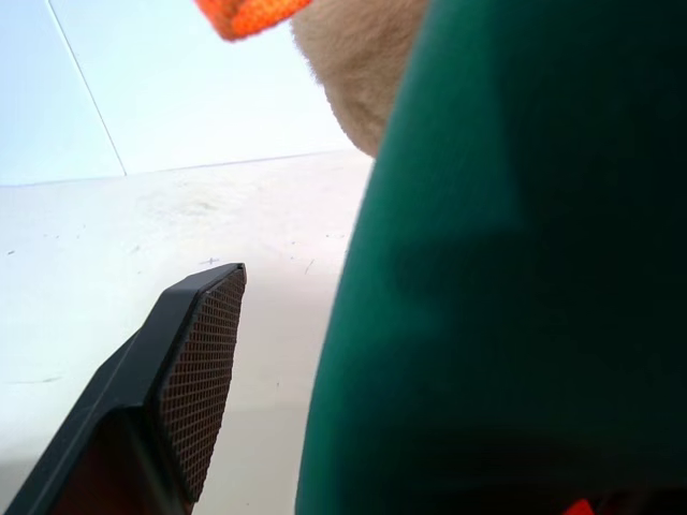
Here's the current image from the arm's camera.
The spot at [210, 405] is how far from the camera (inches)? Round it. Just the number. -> 3
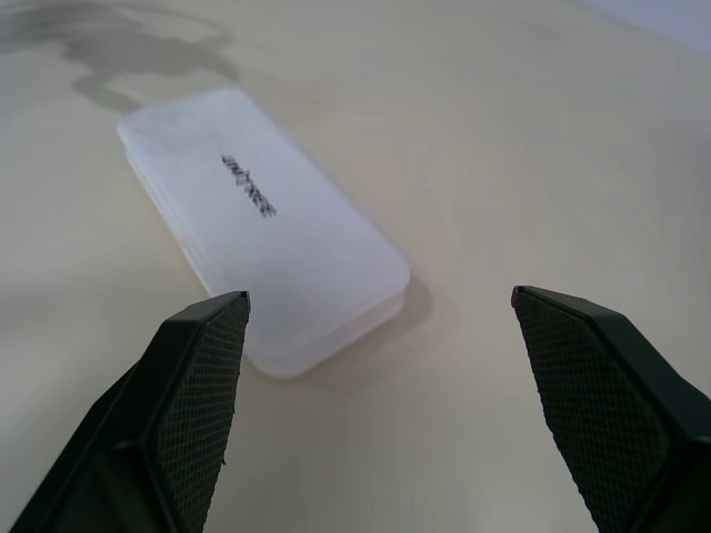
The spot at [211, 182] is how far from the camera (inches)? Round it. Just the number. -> 9
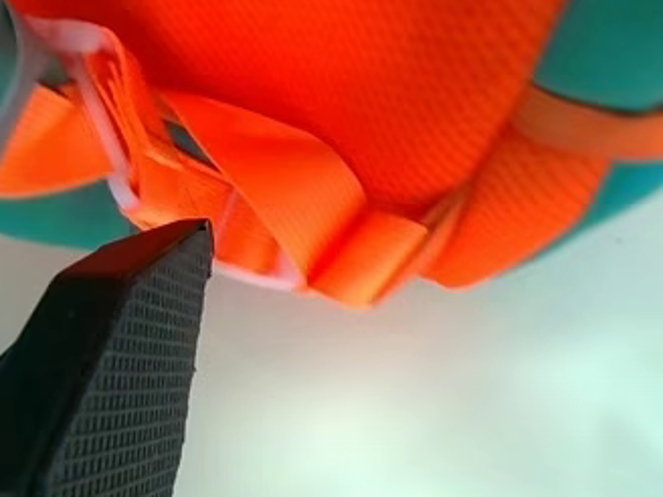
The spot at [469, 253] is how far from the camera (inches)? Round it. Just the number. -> 5
